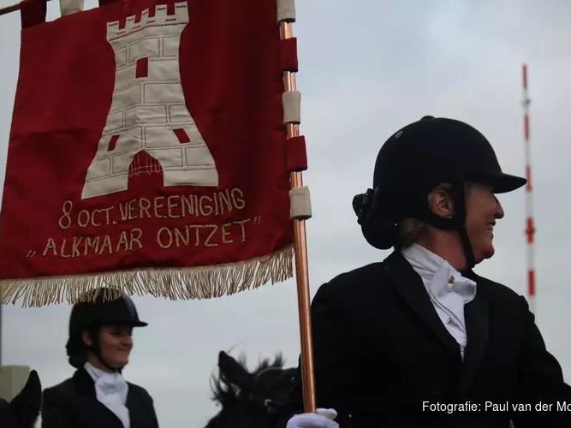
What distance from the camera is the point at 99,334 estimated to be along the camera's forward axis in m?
7.58

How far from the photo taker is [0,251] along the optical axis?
4.73 m

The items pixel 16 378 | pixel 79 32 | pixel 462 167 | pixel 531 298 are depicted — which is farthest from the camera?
pixel 531 298

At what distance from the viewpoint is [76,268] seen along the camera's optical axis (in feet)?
15.0

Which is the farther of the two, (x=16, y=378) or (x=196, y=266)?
(x=16, y=378)

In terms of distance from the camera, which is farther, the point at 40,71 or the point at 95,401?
the point at 95,401

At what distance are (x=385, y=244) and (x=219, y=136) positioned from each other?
0.89 metres

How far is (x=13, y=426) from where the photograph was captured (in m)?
4.44

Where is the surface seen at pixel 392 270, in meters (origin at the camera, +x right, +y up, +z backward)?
(0.42, -0.22, -4.02)

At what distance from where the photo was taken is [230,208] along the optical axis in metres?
4.39

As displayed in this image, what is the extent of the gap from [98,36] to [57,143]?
0.55 meters

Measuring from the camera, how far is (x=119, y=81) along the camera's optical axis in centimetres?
467

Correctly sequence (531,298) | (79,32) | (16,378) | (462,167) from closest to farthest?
(462,167) → (79,32) → (16,378) → (531,298)

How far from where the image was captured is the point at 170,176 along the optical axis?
14.5 ft

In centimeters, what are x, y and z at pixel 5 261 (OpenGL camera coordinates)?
(-128, -22, -469)

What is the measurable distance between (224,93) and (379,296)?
1183mm

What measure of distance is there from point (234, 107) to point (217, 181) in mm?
336

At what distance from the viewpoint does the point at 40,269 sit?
15.2 feet

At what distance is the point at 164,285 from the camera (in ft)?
14.3

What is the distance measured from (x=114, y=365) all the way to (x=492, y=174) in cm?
426

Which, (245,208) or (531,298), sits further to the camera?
(531,298)

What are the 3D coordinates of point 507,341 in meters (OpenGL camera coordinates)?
(0.85, -0.49, -3.92)

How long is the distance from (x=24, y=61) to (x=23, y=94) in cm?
18
